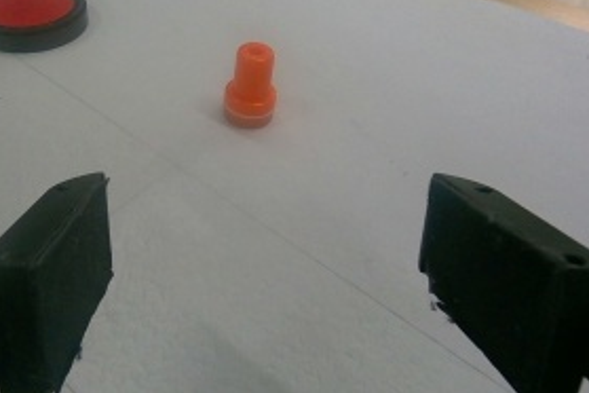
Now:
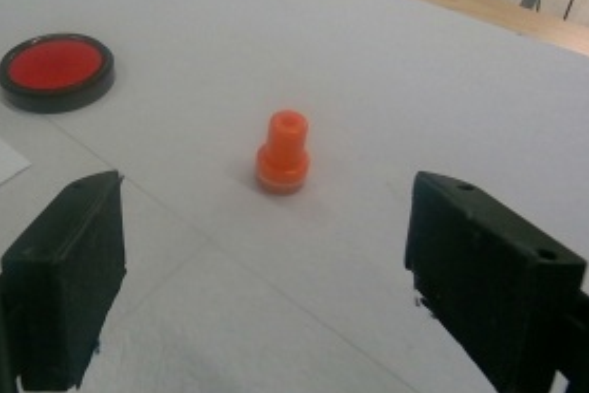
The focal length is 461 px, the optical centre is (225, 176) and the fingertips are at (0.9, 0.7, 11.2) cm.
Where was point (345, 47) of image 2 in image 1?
[318, 2]
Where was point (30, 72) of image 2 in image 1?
[1, 13]
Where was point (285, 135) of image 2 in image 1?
[252, 64]
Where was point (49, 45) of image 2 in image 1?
out of view
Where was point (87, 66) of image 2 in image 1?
[60, 9]
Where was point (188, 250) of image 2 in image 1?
[155, 174]
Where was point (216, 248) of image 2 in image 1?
[186, 174]
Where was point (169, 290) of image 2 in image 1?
[135, 208]
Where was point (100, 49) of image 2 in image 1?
out of view
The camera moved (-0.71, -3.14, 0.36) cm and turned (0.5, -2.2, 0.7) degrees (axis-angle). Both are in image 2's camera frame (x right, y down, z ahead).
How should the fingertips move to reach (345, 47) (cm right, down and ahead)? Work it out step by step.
Same point in image 1: (318, 2)
Lens distortion: small
Corrected for the turn = (318, 2) rotated by (-0.5, 2.2, -0.7) degrees = (334, 4)
Disparity in y = 4 - 47 = -43 px
Pixels from centre = 4 - 176 = -172 px
Depth = (focal length * move down - pixels from centre * move ahead) / disparity = (461 * (-3.14) - (-172) * 0.36) / (-43) = (-1447.54 - (-61.92)) / (-43) = -1385.62 / (-43) = 32.2 cm
Right of the camera = (x - centre x) * depth / focal length = (345 - 225) * 32.2 / 461 = 8.4 cm
Down from the camera = (y - centre y) * depth / focal length = (47 - 176) * 32.2 / 461 = -9.0 cm
Offset = (right, down, depth) - fingertips = (8.4, -9.0, 32.2) - (0.9, 0.7, 11.2) = (7.5, -9.7, 21.0) cm
If I closed now, would that point be between the fingertips? no
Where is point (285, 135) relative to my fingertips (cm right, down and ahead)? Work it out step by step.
Same point in image 1: (252, 64)
Lens distortion: small
Corrected for the turn = (252, 64) rotated by (-0.5, 2.2, -0.7) degrees = (268, 68)
Disparity in y = 68 - 135 = -67 px
Pixels from centre = 68 - 176 = -108 px
Depth = (focal length * move down - pixels from centre * move ahead) / disparity = (461 * (-3.14) - (-108) * 0.36) / (-67) = (-1447.54 - (-38.88)) / (-67) = -1408.66 / (-67) = 21.0 cm
Right of the camera = (x - centre x) * depth / focal length = (285 - 225) * 21.0 / 461 = 2.7 cm
Down from the camera = (y - centre y) * depth / focal length = (135 - 176) * 21.0 / 461 = -1.9 cm
Offset = (right, down, depth) - fingertips = (2.7, -1.9, 21.0) - (0.9, 0.7, 11.2) = (1.8, -2.6, 9.8) cm
If I closed now, would that point be between the fingertips? no
